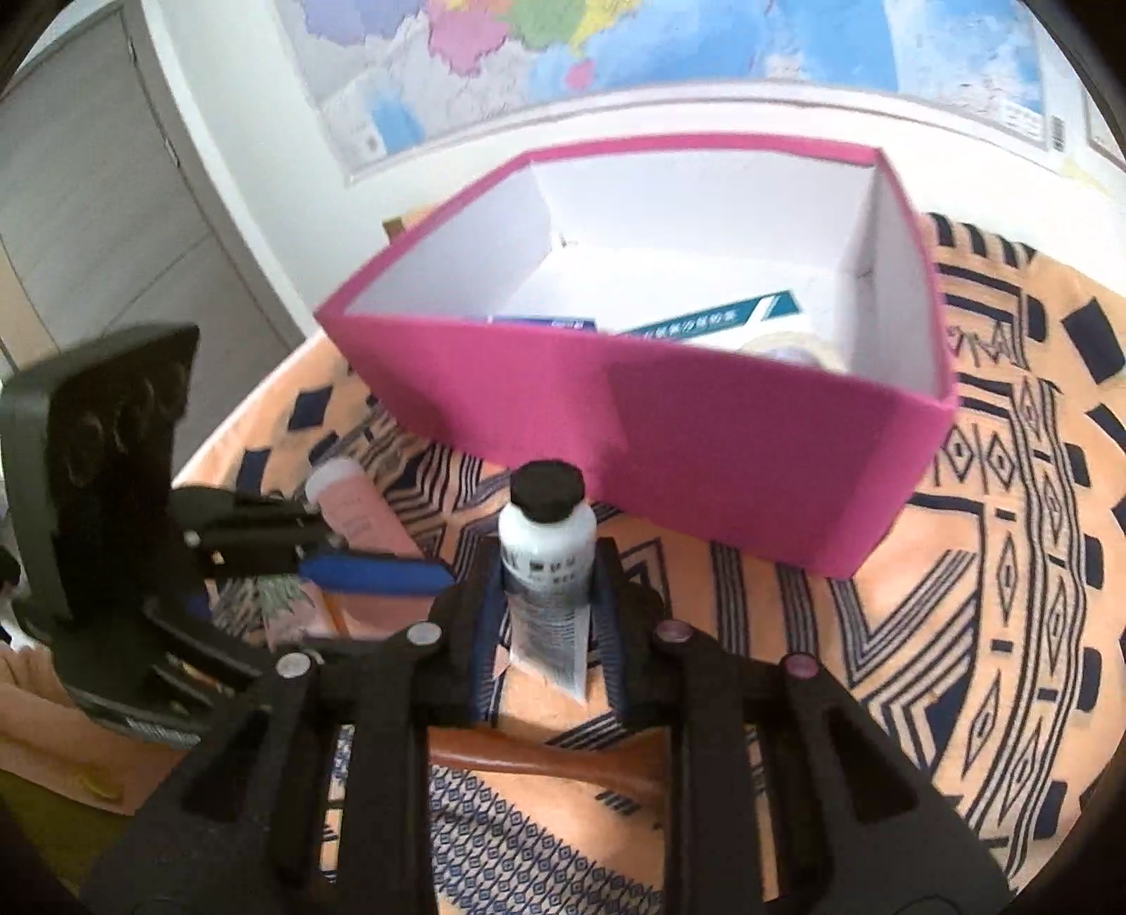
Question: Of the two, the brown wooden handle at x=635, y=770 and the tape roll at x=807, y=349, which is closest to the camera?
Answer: In this photo, of the brown wooden handle at x=635, y=770 and the tape roll at x=807, y=349, the one closer to the camera is the brown wooden handle.

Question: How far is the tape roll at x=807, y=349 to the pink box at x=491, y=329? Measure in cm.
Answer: The real-world distance between the tape roll at x=807, y=349 and the pink box at x=491, y=329 is approximately 14.3 cm.

